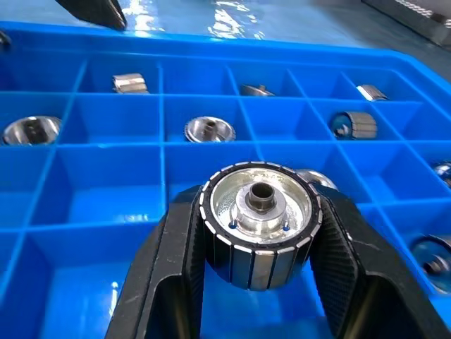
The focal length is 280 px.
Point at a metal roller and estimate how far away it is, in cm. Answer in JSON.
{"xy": [262, 215], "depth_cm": 7.5}
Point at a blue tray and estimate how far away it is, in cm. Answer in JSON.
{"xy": [83, 198], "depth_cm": 15.0}
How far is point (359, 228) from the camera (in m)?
0.068
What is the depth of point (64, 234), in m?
0.109
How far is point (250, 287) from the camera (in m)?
0.079
